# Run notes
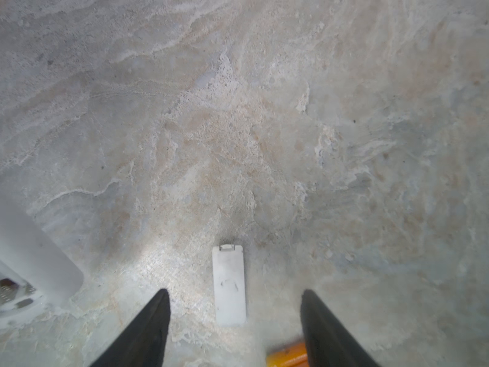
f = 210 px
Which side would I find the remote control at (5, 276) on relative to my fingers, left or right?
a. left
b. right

a. left

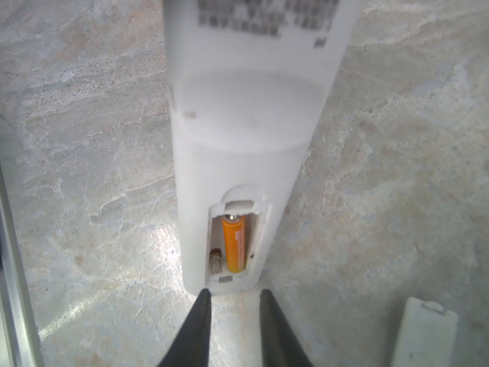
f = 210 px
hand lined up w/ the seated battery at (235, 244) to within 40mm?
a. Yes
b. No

a. Yes

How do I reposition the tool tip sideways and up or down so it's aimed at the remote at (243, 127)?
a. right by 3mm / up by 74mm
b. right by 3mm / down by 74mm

a. right by 3mm / up by 74mm

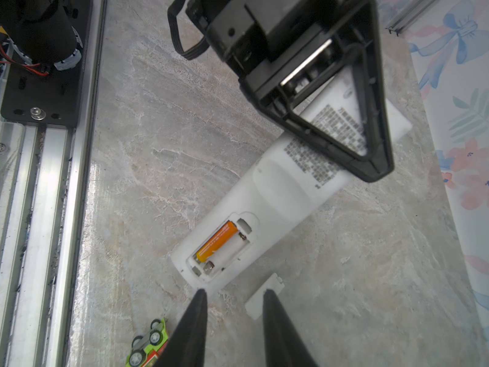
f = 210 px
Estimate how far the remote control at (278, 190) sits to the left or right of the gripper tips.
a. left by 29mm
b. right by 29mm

b. right by 29mm

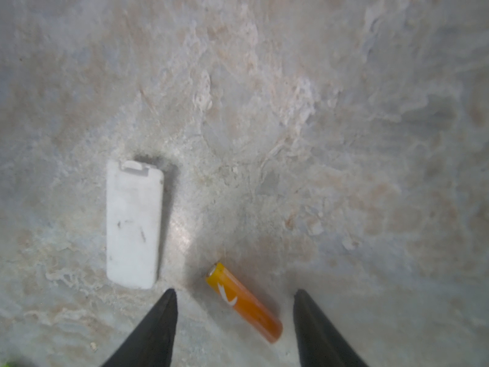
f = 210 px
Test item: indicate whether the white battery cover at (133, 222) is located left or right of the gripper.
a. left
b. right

a. left

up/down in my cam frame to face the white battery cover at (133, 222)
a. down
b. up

b. up

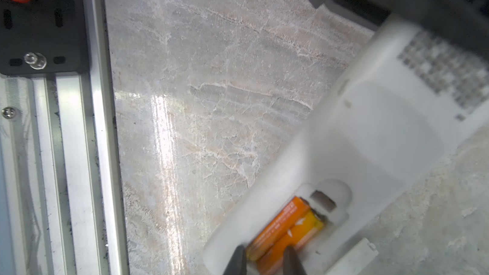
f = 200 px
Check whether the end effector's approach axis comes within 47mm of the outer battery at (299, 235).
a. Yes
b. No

a. Yes

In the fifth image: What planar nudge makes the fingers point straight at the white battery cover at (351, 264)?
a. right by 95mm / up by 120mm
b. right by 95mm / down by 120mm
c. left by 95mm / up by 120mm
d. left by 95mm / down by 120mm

b. right by 95mm / down by 120mm

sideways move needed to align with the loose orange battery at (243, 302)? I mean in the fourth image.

Right by 5mm

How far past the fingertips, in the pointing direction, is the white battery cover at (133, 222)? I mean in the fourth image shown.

15mm

